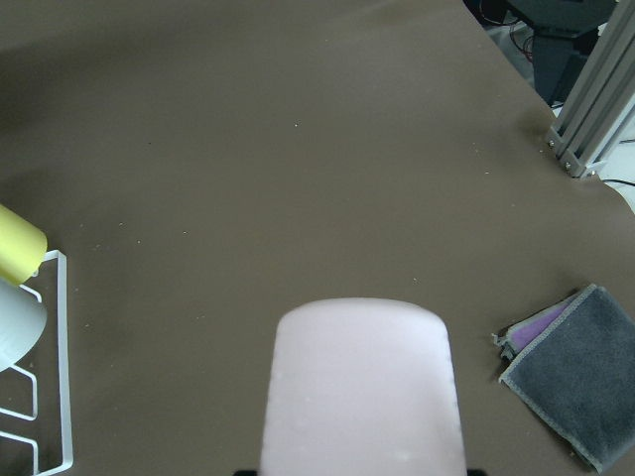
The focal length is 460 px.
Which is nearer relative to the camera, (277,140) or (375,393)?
(375,393)

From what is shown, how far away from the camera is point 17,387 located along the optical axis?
45.3cm

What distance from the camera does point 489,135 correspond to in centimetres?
55.2

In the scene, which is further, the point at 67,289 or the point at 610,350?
the point at 67,289

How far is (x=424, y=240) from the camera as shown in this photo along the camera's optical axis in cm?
49.4

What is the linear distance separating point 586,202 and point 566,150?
6.2cm

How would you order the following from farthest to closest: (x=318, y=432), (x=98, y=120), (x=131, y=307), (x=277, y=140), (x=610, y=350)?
(x=98, y=120), (x=277, y=140), (x=131, y=307), (x=610, y=350), (x=318, y=432)

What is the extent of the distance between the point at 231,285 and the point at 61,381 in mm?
186

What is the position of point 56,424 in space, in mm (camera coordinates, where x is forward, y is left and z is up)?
(432, 248, -178)

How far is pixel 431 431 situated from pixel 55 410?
442 mm

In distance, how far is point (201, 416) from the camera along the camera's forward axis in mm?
426

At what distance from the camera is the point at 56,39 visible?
2.338 ft

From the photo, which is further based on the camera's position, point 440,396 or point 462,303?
point 462,303

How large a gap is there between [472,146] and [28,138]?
0.579m

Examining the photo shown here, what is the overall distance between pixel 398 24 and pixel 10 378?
651 millimetres

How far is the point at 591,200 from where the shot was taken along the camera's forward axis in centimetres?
49.7

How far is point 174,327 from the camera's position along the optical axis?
46.9cm

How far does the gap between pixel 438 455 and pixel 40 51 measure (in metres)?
0.819

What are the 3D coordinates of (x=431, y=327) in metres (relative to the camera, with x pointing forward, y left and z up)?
(0.140, -0.034, -0.028)

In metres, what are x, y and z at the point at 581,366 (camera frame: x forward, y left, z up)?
(0.410, -0.236, -0.116)

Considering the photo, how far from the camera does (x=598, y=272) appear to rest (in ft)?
1.510

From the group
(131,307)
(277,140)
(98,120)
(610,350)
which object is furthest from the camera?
(98,120)

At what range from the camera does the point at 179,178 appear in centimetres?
56.1
